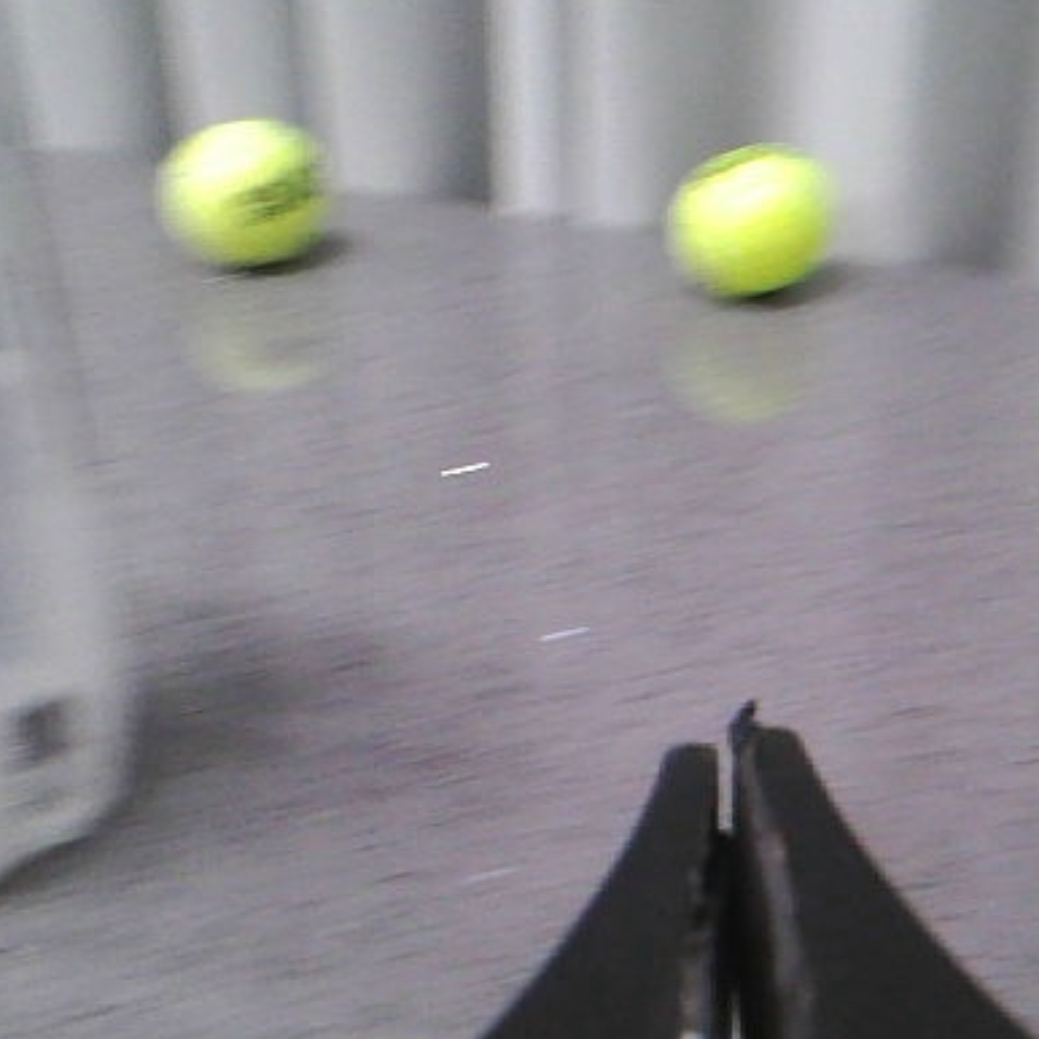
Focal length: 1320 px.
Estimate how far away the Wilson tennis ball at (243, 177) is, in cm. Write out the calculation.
True span: about 6.6 cm
Edge pixels: (243, 122), (243, 265)
Span in the image = 265 - 122 = 143 px
Depth = focal length * true span / span in the image = 1320 * 6.6 / 143 = 60.9 cm
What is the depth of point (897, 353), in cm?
56.3
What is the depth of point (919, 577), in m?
0.413
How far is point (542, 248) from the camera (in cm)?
67.6
